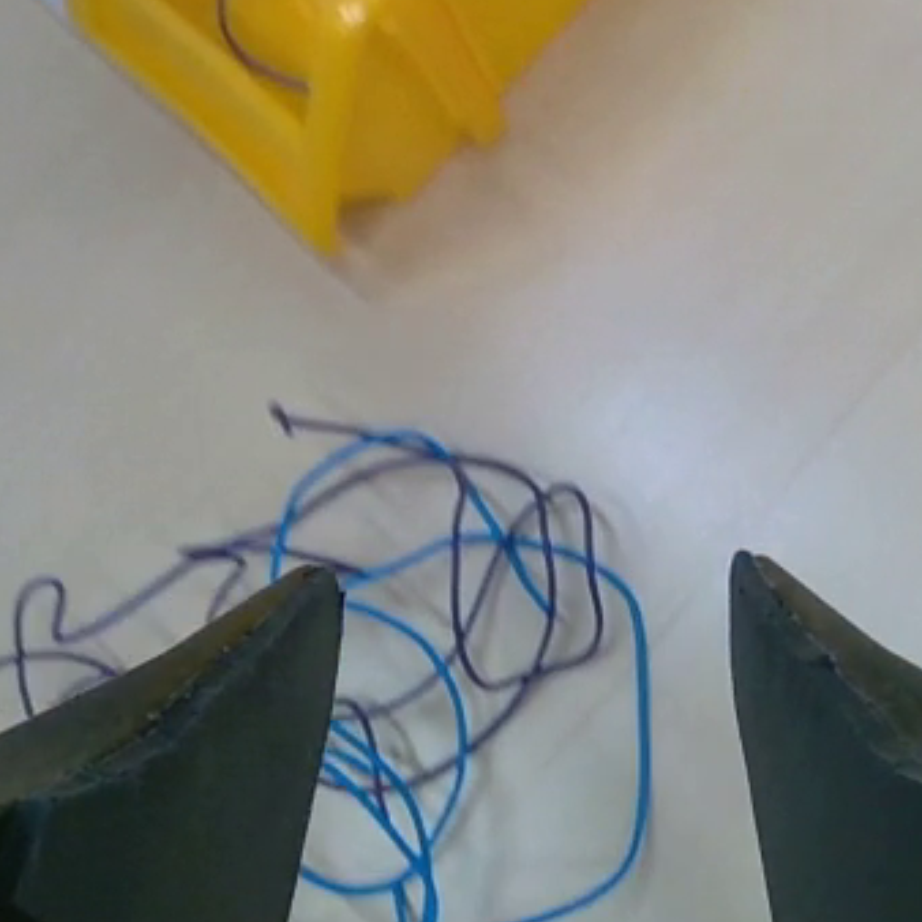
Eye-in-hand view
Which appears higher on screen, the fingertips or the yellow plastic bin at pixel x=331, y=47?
The yellow plastic bin at pixel x=331, y=47.
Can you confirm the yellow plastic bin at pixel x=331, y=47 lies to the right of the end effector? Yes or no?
No
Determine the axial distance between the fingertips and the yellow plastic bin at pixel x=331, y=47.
Approx. 13.5 cm.
